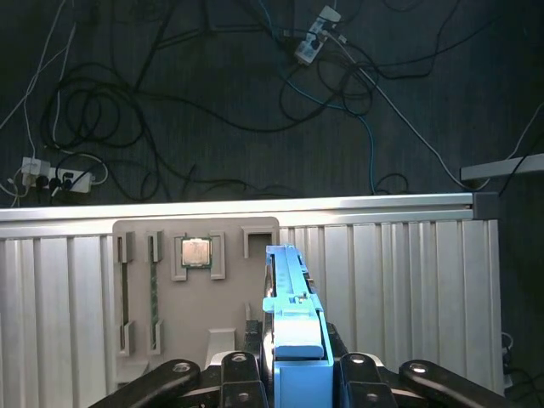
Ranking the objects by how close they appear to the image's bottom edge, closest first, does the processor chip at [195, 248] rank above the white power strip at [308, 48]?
yes

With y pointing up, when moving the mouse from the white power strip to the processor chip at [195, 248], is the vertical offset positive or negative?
negative

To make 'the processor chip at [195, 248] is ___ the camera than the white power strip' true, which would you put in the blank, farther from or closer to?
closer to

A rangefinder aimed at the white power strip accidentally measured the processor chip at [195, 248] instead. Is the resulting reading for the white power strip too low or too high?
too low

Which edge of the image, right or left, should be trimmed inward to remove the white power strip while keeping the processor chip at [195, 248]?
right

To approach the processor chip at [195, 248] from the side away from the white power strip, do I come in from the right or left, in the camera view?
left

